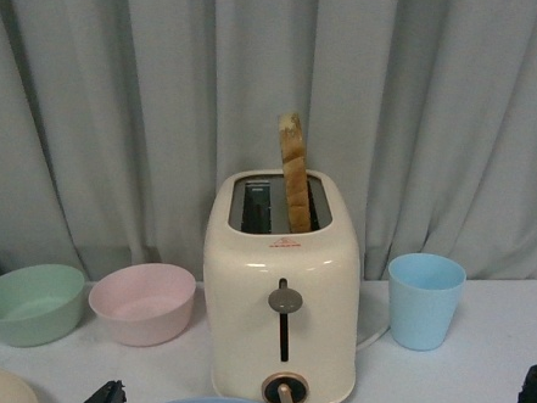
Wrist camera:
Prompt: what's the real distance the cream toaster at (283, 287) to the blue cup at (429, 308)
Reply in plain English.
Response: Around 19.4 cm, point to point.

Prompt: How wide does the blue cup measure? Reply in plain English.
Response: I'd say 6.6 cm.

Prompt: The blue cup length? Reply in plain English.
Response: I'd guess 10.3 cm.

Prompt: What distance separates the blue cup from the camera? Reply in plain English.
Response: It's roughly 47.5 cm from the lens.

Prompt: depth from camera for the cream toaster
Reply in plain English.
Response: About 35.3 cm.

